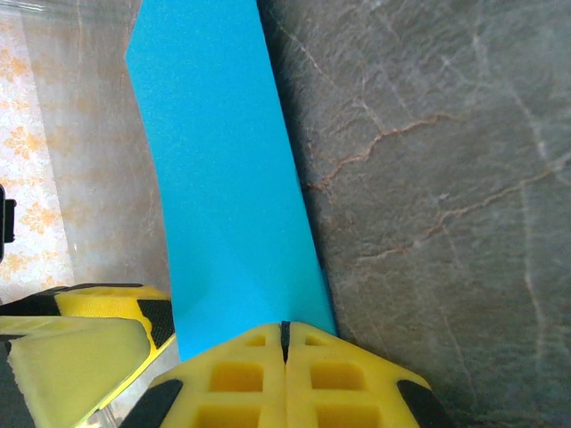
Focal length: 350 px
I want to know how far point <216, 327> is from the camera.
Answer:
5.3 inches
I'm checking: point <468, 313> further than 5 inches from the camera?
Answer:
no
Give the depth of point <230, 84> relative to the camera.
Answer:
3.8 inches
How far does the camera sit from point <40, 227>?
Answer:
25.2 inches
